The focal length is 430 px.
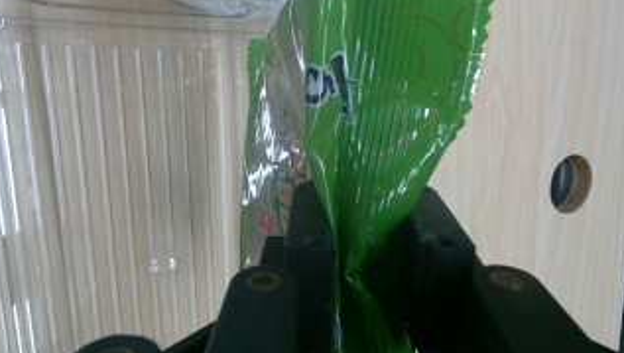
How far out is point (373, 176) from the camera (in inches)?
3.31

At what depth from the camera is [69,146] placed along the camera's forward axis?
0.709 feet

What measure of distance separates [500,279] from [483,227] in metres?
0.270

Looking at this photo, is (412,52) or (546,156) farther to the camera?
(546,156)

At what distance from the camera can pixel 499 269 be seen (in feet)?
0.244

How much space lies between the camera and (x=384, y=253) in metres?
0.087

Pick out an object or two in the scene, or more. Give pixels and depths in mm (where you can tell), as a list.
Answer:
- green snack packet [378,99]: 80 mm
- clear plastic tray [83,148]

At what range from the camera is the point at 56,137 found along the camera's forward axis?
214mm

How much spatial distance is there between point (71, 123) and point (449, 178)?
9.32 inches

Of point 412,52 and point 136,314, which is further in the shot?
point 136,314

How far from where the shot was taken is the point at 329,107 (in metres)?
0.083

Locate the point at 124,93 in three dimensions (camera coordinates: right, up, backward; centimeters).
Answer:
(-9.6, 4.2, -22.2)

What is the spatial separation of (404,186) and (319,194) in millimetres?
17

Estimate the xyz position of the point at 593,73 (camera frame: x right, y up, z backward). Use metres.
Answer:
(0.227, 0.082, -0.339)

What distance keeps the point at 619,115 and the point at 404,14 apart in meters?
0.373

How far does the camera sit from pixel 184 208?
0.788ft

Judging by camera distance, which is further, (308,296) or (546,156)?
(546,156)

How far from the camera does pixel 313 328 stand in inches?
3.05
